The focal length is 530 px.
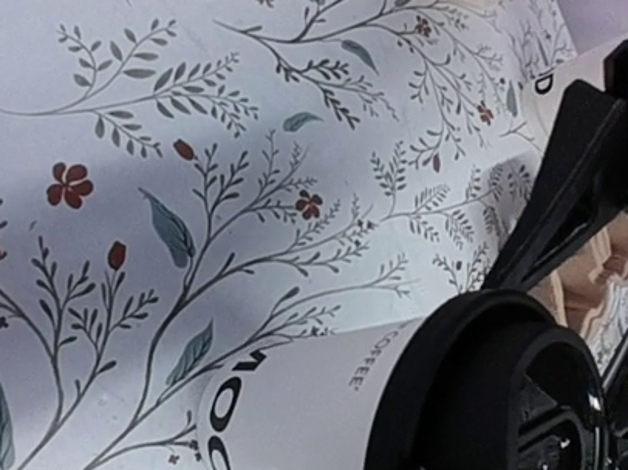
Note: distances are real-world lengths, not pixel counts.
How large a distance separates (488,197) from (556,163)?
0.18 metres

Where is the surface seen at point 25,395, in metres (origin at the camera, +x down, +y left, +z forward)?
(0.051, 0.092, 0.146)

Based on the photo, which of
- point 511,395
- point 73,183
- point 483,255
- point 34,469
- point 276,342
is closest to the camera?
point 511,395

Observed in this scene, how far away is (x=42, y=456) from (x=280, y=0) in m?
0.22

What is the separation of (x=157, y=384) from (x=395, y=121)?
0.18 metres

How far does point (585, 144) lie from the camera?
148 millimetres

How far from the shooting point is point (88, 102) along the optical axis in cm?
17.5

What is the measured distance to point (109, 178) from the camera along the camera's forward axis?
0.578 feet

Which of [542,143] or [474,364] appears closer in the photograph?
[474,364]

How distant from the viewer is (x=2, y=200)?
0.15 metres

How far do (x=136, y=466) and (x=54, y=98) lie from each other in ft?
0.43

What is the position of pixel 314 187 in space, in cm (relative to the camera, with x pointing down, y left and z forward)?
(-2.1, 0.0, 23.6)

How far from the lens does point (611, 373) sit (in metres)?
0.44

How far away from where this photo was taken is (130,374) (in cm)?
17.0

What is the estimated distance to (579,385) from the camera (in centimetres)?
12.2

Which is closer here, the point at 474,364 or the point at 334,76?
the point at 474,364

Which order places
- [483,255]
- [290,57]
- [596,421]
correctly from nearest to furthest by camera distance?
[596,421], [290,57], [483,255]

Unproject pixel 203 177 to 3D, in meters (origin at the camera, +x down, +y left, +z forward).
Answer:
(-0.022, 0.043, 0.201)

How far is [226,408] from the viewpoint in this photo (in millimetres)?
179

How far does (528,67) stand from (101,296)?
38.9 cm

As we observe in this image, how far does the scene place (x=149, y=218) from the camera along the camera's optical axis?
184mm
